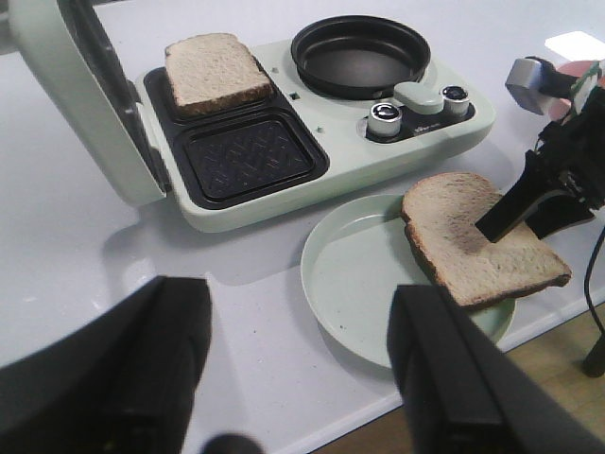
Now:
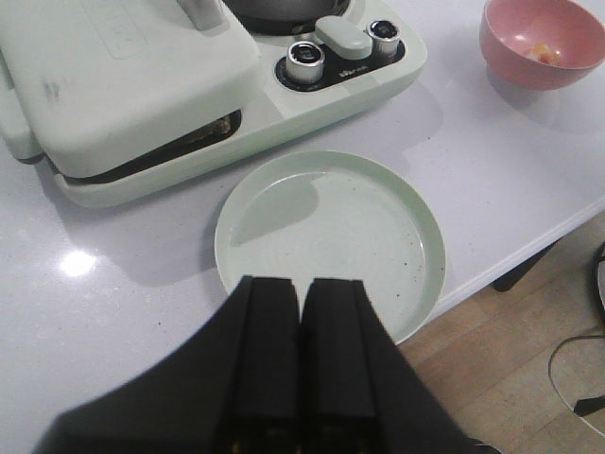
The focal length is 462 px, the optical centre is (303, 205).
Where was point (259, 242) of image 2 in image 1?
[340, 270]
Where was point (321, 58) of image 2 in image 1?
[399, 115]
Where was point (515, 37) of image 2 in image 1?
hidden
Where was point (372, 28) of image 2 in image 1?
[445, 93]
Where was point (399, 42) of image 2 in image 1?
[469, 104]
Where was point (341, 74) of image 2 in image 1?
[416, 129]
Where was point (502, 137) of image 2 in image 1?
hidden
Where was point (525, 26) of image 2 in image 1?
hidden
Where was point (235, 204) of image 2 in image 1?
[320, 236]
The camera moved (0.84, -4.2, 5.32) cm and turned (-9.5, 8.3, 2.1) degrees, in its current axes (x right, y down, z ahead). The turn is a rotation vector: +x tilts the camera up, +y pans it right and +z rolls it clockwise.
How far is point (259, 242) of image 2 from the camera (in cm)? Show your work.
Same point in image 1: (340, 270)
Lens distortion: small
Without the rotation = (340, 270) rotated by (9.5, -8.3, -2.1) degrees = (274, 193)
Disparity in y = 193 − 242 = -49 px
Pixels from centre = 193 − 205 = -12 px
Depth = (focal length × move down − pixels from centre × move ahead) ÷ disparity = (462 × (-4.2) − (-12) × 5.32) ÷ (-49) = (-1940.4 − (-63.84)) ÷ (-49) = -1876.56 ÷ (-49) = 38.3 cm
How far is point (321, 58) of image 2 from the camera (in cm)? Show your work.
Same point in image 1: (399, 115)
Lens distortion: small
Without the rotation = (399, 115) rotated by (9.5, -8.3, -2.1) degrees = (329, 32)
Disparity in y = 32 − 58 = -26 px
Pixels from centre = 32 − 205 = -173 px
Depth = (focal length × move down − pixels from centre × move ahead) ÷ disparity = (462 × (-4.2) − (-173) × 5.32) ÷ (-26) = (-1940.4 − (-920.36)) ÷ (-26) = -1020.04 ÷ (-26) = 39.2 cm
